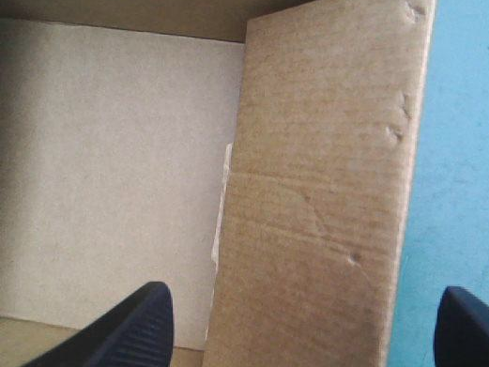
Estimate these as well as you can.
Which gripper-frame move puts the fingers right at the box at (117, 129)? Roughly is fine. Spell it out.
Left by eleven centimetres, up by one centimetre and forward by sixteen centimetres.
